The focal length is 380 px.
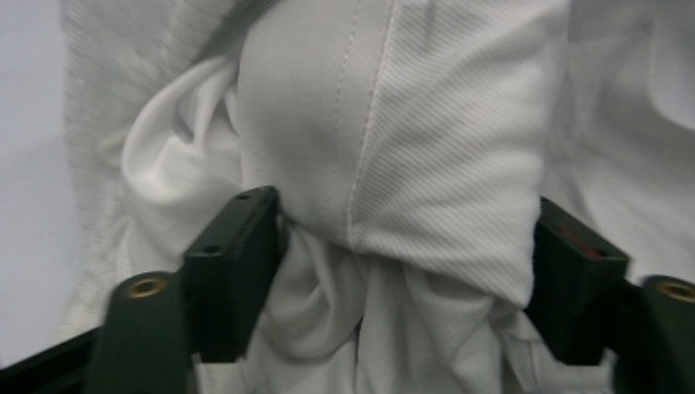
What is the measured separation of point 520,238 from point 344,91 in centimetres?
4.6

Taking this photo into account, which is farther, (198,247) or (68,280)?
(68,280)

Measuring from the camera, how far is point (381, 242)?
0.259 feet

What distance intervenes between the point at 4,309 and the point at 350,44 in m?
0.142

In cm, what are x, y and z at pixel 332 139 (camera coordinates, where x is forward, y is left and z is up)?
(8.1, 0.3, 1.2)

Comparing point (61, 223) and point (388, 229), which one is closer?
point (388, 229)

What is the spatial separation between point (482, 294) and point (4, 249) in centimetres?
16.6

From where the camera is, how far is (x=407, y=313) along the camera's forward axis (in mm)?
85

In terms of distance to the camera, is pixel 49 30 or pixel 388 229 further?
pixel 49 30

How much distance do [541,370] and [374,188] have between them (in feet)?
0.220

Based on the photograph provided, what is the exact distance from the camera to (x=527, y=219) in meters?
0.076

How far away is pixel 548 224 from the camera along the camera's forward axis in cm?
8.0

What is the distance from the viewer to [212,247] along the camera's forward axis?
0.074m

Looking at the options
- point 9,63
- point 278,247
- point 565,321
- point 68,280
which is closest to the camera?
point 565,321

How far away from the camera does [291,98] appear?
8.5 centimetres

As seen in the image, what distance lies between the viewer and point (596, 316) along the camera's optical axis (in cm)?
7.0

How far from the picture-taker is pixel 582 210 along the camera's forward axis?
0.478 ft

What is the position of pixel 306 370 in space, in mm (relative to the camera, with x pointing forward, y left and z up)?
(94, 10, -43)

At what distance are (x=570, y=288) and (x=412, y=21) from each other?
0.198ft

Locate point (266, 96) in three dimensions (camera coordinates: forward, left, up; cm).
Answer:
(8.9, 1.9, 2.4)

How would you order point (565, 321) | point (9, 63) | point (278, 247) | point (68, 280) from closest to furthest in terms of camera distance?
point (565, 321), point (278, 247), point (68, 280), point (9, 63)

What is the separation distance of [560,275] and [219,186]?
8.5 cm

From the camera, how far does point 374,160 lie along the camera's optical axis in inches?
3.08
